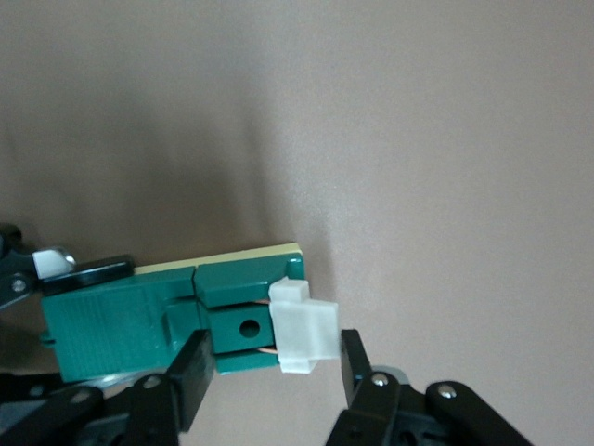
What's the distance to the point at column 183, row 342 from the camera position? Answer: 16.9 centimetres.
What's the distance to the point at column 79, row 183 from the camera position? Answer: 18.2 centimetres.
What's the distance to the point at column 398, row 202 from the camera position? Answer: 20.4 centimetres.
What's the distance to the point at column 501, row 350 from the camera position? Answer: 22.6 centimetres.
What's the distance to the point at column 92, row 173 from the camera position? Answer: 18.2 centimetres.
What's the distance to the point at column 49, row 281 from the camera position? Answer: 15.9 centimetres.
